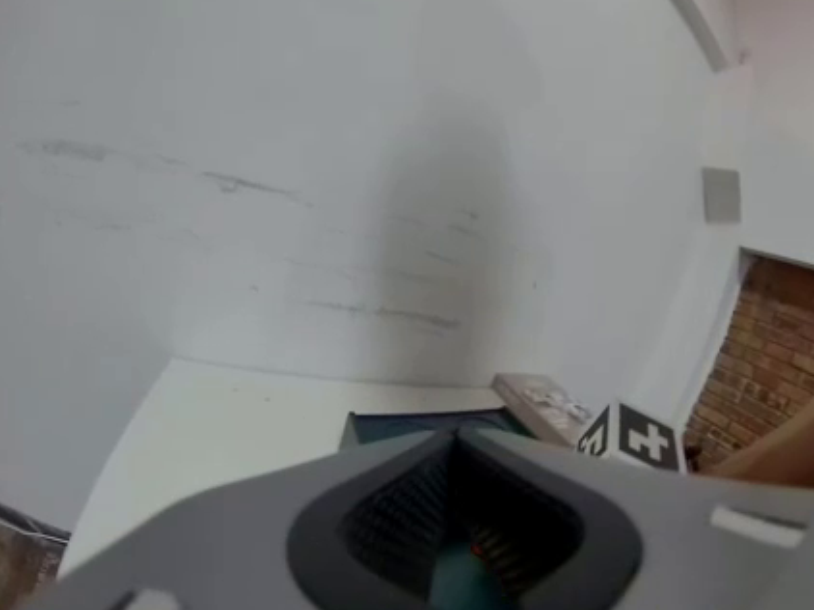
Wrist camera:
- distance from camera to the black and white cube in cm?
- 17.1 cm
